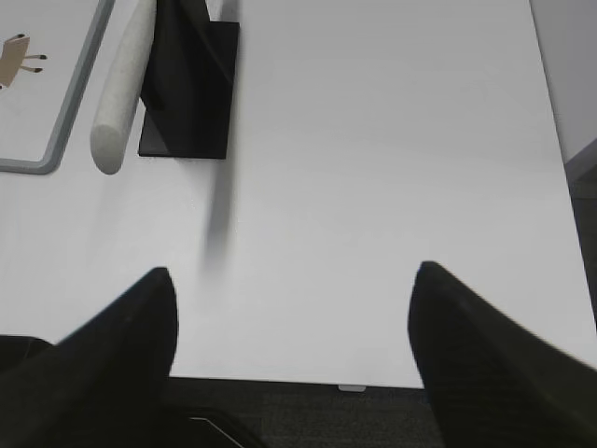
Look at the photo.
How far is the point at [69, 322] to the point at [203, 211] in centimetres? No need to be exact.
14 cm
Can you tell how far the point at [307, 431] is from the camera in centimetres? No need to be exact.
89 cm
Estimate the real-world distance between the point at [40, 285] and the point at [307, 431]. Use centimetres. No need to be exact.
67 cm
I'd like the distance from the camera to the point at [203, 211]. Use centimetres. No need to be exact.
40 cm
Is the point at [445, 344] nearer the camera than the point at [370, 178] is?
Yes
